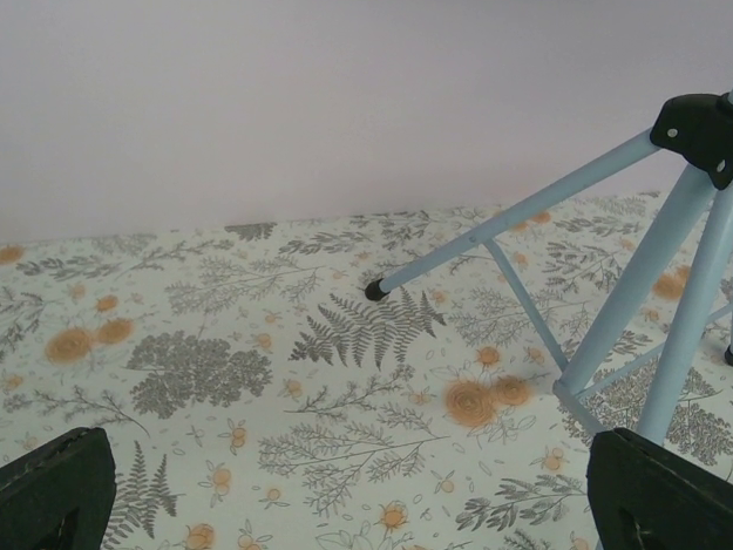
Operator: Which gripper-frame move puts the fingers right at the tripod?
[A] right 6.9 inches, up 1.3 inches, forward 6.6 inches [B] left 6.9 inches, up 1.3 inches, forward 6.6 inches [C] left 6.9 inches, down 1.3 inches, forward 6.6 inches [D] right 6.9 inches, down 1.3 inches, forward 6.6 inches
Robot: [A]
